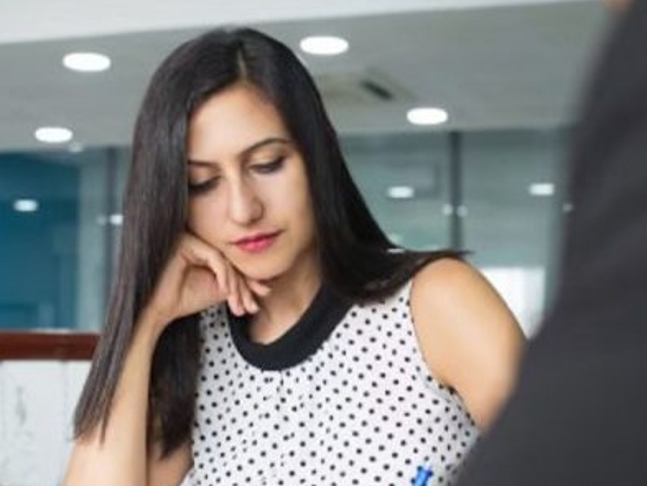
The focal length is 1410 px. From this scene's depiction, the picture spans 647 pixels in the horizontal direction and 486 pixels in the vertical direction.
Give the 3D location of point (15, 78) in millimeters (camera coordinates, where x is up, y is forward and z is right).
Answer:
(731, 6198, -1367)

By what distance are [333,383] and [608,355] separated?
1357mm

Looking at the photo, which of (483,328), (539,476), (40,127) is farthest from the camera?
(40,127)

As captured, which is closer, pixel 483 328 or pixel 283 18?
pixel 483 328

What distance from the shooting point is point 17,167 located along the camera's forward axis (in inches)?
384

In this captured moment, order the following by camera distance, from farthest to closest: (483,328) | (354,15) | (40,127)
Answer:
(40,127), (354,15), (483,328)

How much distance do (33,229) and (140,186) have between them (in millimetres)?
8321

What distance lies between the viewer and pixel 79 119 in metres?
7.41

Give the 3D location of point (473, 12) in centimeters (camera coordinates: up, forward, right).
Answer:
(81, 495, 53)

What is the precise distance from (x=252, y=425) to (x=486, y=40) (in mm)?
3912

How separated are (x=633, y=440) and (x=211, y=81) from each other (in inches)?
52.8

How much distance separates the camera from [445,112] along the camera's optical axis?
7165 mm

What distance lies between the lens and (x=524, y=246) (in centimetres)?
861

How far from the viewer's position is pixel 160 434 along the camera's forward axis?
5.68ft

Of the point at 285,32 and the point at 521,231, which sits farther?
the point at 521,231

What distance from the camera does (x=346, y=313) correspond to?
171 centimetres

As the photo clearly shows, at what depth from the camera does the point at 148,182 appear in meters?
1.63

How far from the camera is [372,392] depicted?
65.9 inches

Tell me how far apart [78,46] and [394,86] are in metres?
1.54

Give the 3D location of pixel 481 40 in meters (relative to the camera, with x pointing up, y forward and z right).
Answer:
(0.78, 5.41, 0.61)

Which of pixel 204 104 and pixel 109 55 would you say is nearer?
pixel 204 104

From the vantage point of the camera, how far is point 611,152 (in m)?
0.37

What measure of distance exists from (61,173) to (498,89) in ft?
13.3
